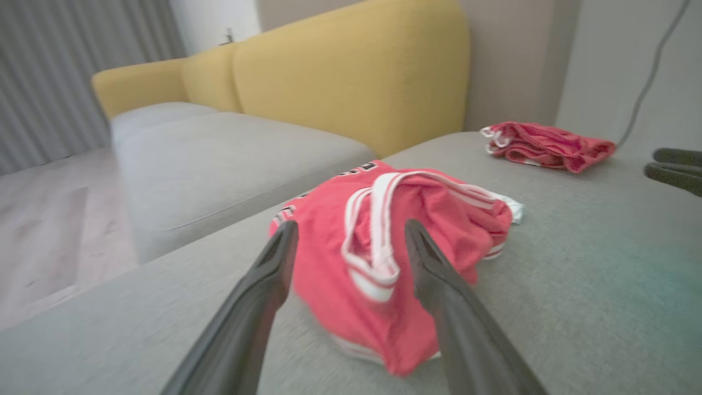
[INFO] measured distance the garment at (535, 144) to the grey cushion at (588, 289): 0.243 meters
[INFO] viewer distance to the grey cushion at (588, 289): 0.210 meters
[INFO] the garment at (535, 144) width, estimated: 0.057 meters
